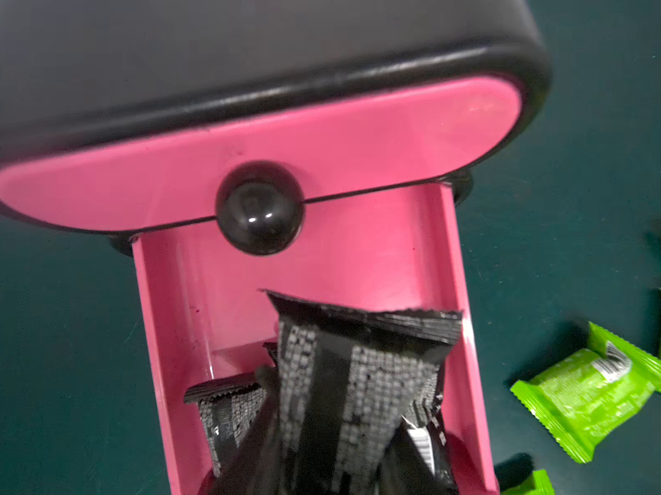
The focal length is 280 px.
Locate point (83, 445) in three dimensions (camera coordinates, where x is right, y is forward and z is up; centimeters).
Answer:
(-19.7, 22.4, -14.8)

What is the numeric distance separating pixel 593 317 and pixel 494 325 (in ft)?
0.245

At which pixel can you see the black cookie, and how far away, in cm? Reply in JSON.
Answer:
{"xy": [357, 385], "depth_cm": 6.7}

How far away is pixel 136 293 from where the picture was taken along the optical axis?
252 mm

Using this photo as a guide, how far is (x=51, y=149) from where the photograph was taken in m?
0.074

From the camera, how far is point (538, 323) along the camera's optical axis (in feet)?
0.716

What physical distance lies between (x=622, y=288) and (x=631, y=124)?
0.146 metres

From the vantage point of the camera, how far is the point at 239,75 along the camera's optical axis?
71 millimetres

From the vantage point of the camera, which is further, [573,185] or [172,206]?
[573,185]

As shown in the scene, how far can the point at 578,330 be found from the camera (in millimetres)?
214

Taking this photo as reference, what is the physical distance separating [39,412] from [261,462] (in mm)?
294

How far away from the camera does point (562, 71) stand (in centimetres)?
27.1

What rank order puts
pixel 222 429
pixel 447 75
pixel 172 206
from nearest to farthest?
pixel 447 75, pixel 172 206, pixel 222 429

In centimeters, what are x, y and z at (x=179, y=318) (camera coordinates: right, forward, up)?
(-9.3, 17.1, -4.1)

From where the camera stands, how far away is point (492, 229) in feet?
0.786

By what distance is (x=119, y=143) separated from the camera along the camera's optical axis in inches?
2.93

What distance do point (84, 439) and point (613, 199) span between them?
1.562ft

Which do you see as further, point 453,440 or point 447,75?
point 453,440
